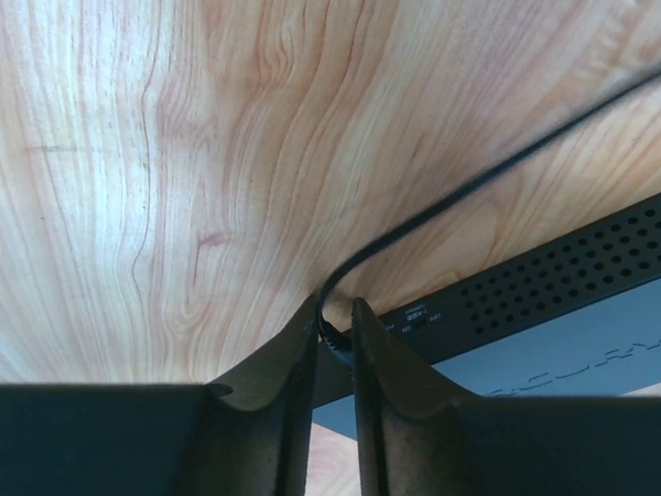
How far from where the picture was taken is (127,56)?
0.265 feet

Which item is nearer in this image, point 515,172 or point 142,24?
point 142,24

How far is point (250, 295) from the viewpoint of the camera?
0.463 ft

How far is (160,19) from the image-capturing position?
77 mm

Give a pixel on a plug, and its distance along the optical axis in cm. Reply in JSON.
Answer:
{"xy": [332, 335], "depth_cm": 14.8}

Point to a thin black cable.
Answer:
(506, 162)

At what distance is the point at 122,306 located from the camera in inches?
5.41

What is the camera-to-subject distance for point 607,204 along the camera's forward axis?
0.130 meters

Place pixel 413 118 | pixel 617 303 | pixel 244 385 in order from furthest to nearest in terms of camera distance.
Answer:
1. pixel 617 303
2. pixel 413 118
3. pixel 244 385

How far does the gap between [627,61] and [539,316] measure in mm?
73

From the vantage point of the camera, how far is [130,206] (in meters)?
0.108

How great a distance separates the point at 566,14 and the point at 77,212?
11.9 centimetres

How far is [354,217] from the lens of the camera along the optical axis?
120mm

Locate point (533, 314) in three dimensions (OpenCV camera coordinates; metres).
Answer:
(0.063, 0.021, 0.131)

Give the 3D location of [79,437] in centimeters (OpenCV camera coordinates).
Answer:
(-1.8, 1.3, 3.1)

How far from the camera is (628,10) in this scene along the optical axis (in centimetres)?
8.6

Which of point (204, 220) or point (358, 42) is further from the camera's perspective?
point (204, 220)

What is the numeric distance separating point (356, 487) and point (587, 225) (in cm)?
31.1

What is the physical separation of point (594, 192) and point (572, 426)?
115 millimetres
